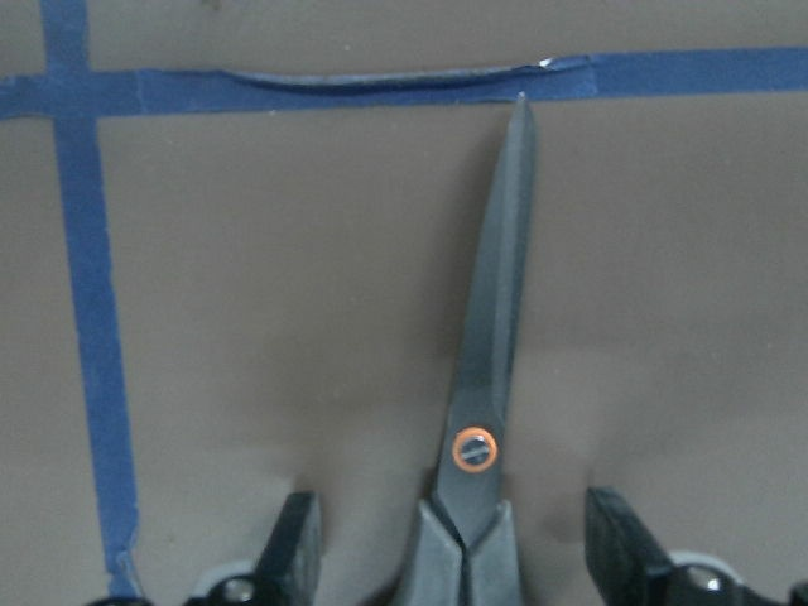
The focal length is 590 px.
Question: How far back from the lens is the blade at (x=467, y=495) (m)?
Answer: 0.142 meters.

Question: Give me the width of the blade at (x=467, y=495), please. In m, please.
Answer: 0.013 meters.

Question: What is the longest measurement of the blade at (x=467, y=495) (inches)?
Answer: 4.0 inches.

